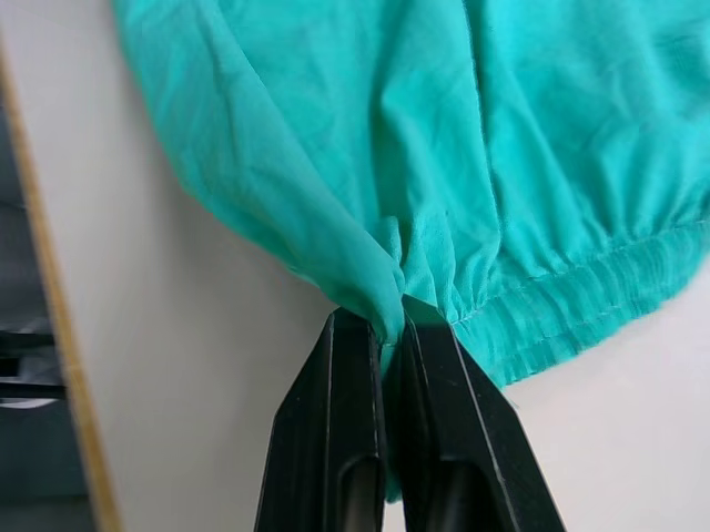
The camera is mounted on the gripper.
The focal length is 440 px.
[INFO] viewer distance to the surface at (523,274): 12.2 cm
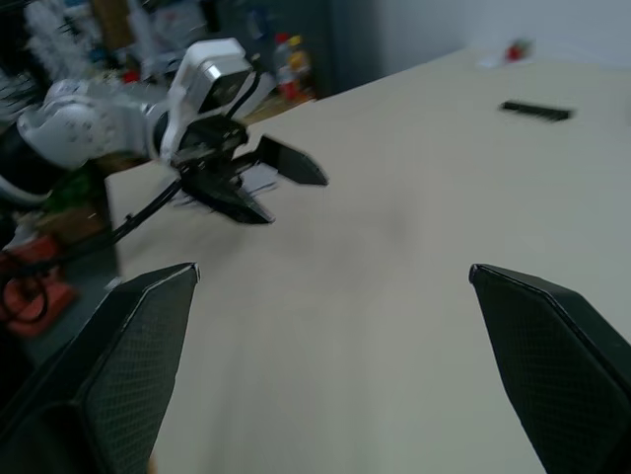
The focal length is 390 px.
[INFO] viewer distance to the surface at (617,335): 6.3 cm
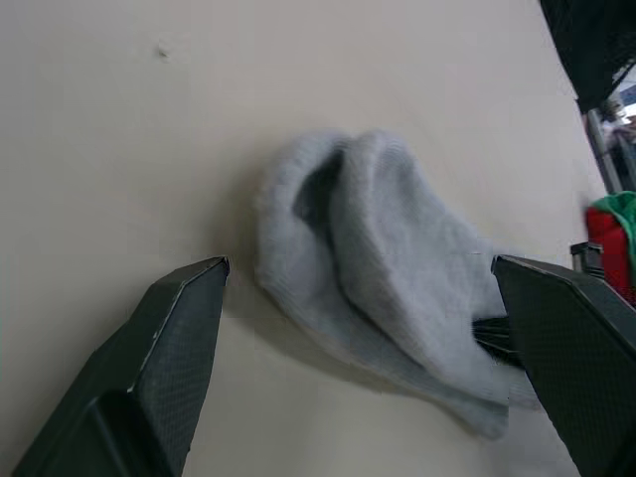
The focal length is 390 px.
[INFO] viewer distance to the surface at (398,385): 12.8 cm
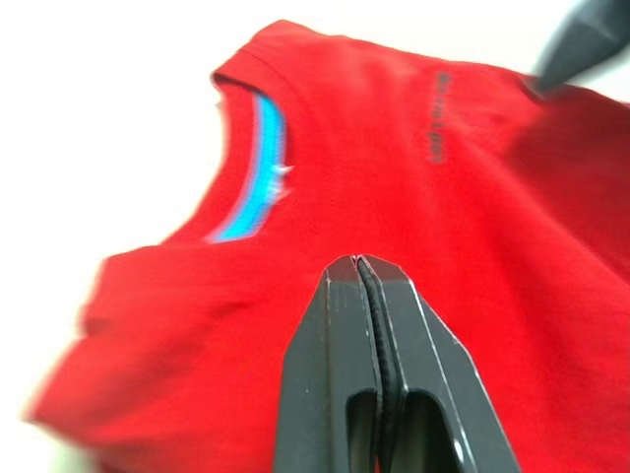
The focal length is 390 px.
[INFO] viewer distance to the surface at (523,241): 13.4 cm
